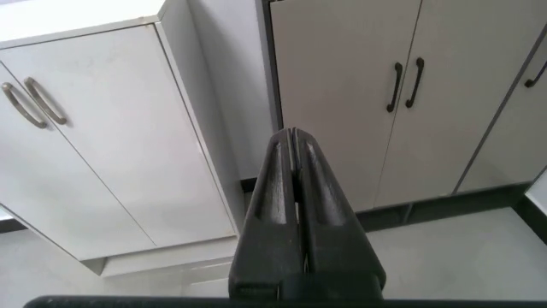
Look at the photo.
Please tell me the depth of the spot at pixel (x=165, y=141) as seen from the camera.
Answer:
0.700 meters
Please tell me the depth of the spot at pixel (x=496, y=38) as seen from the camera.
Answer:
0.645 meters
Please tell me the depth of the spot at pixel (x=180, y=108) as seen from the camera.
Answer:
0.633 meters
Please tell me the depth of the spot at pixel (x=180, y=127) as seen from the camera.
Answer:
0.671 meters
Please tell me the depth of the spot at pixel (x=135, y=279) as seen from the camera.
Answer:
1.000 meters
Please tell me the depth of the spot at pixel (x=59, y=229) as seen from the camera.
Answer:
0.924 meters
